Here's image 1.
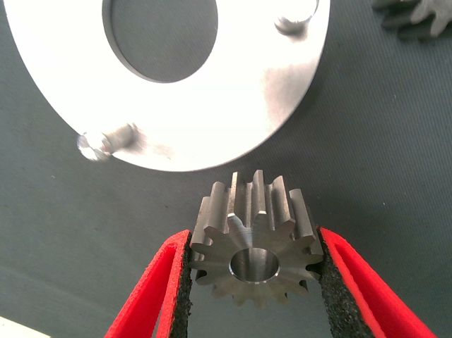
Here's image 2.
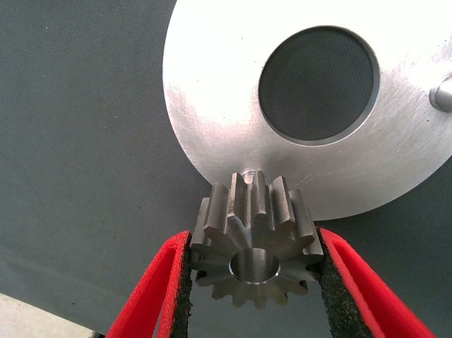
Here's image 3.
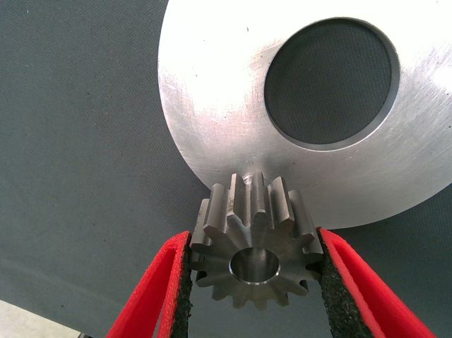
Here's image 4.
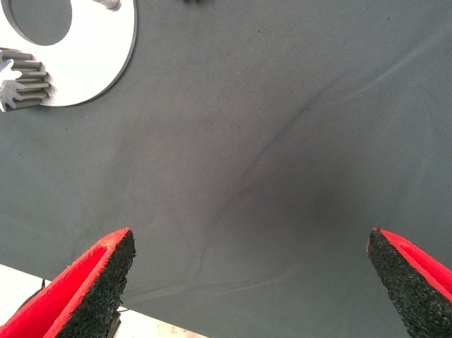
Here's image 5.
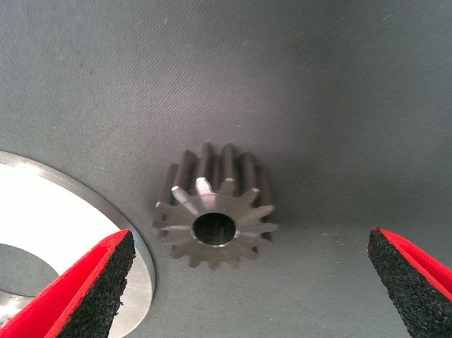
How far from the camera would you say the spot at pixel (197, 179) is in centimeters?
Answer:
About 8.1 centimeters.
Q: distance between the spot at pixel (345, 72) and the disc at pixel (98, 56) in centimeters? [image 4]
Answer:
Looks like 18.1 centimeters.
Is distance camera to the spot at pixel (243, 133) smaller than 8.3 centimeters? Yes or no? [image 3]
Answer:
no
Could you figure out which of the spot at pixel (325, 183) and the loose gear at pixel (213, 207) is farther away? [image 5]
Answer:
My answer is the spot at pixel (325, 183).
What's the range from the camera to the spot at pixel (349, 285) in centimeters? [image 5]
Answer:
I'd say 14.3 centimeters.
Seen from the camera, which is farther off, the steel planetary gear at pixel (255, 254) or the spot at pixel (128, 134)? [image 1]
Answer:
The spot at pixel (128, 134) is further.
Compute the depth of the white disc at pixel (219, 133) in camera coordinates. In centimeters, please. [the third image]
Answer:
It's about 11.5 centimeters away.
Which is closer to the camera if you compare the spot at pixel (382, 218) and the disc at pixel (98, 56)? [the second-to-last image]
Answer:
I'd say the disc at pixel (98, 56).
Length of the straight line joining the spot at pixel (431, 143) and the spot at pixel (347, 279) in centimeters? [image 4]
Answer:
Estimated: 14.4 centimeters.
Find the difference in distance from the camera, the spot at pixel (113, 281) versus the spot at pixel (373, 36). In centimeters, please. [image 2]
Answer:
The spot at pixel (113, 281) is farther by 9.6 centimeters.
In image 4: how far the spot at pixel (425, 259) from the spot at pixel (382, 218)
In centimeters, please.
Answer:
Roughly 18.0 centimeters.
